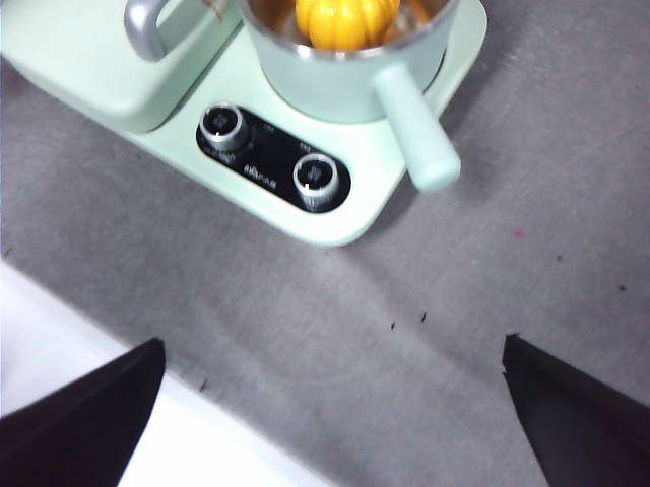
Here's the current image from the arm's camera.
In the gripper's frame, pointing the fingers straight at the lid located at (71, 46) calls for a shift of 203 mm to the left and 85 mm up.
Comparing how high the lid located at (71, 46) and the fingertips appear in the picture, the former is higher.
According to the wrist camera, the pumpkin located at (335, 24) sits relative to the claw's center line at 98 mm up.
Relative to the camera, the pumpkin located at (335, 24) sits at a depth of 321 mm.
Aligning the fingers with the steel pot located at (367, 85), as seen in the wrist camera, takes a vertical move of 59 mm up.
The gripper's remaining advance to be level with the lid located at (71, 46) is 283 mm.
